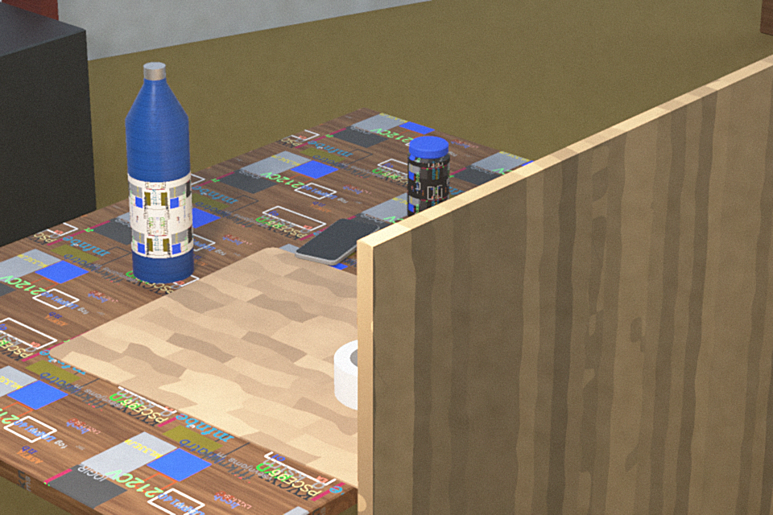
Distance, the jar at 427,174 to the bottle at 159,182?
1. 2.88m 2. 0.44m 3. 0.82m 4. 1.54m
2

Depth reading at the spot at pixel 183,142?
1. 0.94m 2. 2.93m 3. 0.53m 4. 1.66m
2

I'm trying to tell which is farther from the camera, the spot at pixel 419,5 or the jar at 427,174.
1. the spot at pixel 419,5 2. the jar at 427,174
1

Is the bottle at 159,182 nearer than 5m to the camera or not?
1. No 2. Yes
2

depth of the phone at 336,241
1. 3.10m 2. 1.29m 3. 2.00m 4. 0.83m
1

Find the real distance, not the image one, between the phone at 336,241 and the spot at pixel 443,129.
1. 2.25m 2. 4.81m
1

